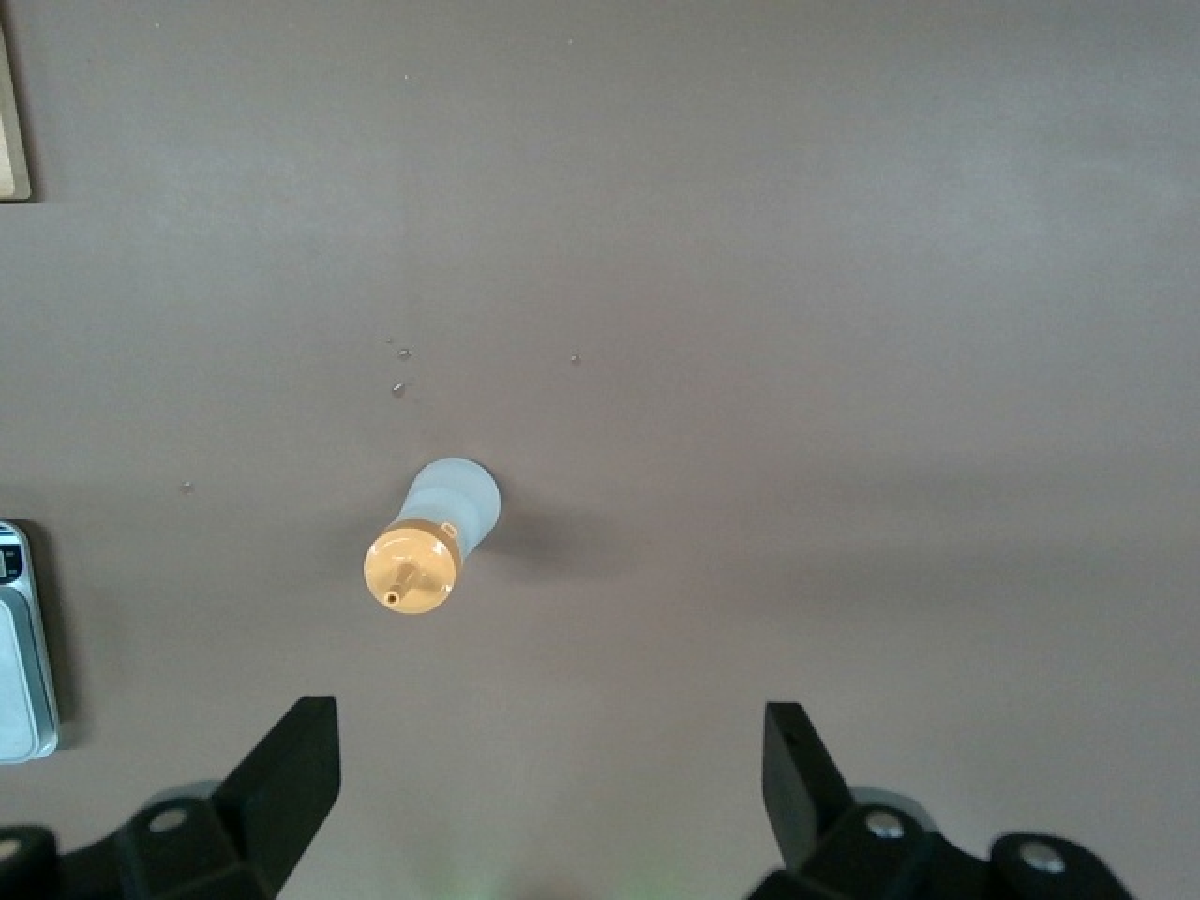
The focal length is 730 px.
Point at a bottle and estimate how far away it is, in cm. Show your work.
Pixel: (452, 505)
Endpoints: (400, 514), (465, 558)
Apparent size = √((465 - 400)² + (558 - 514)²) = 78 px
Actual size ≈ 4.8 cm
Depth = focal length · actual size / apparent size = 730 · 4.8 / 78 = 44.9 cm
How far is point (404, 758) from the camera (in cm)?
62.2
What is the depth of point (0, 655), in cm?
56.2
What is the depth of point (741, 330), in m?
0.551
